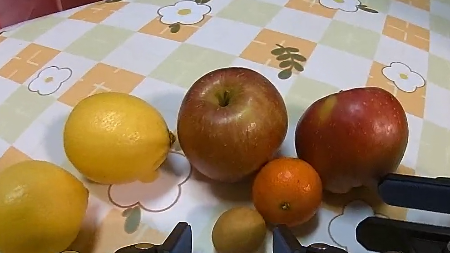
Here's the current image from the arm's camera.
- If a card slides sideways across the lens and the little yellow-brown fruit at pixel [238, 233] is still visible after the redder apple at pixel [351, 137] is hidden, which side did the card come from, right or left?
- right
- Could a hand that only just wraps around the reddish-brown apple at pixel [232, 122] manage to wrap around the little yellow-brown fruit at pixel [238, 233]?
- yes
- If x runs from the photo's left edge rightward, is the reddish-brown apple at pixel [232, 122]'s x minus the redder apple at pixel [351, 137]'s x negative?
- yes
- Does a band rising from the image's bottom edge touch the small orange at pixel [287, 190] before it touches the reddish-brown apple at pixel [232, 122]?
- yes
